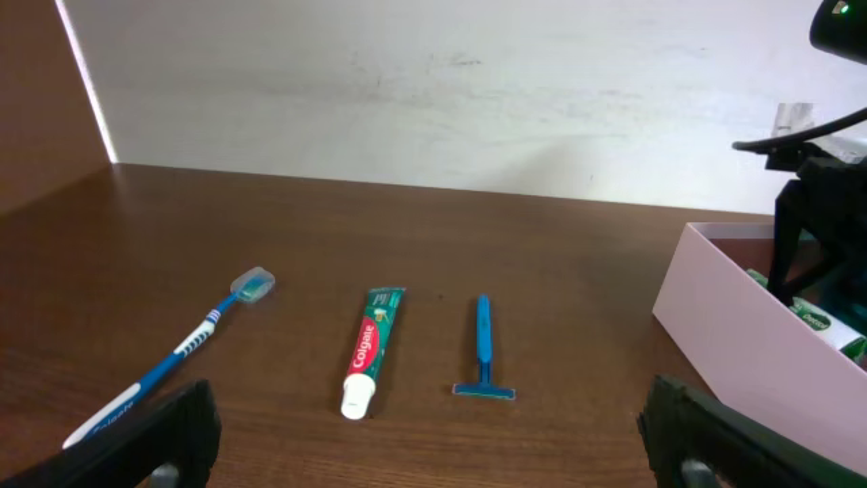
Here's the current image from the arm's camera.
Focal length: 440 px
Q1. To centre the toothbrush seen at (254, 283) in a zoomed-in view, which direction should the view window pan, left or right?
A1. left

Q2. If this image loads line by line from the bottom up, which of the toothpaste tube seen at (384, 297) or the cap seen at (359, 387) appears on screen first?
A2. the cap

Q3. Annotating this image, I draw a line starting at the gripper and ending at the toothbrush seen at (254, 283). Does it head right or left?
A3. left

